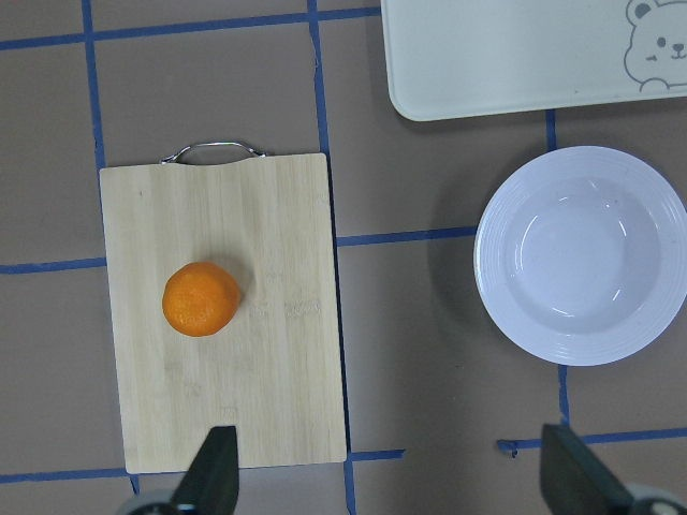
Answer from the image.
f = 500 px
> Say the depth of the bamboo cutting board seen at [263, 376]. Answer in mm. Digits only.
540
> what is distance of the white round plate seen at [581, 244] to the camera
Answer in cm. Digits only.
53.0
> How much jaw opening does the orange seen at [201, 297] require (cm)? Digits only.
7.3
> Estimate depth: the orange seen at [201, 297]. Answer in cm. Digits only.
46.5
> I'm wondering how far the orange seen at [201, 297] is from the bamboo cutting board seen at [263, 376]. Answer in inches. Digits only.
5.0
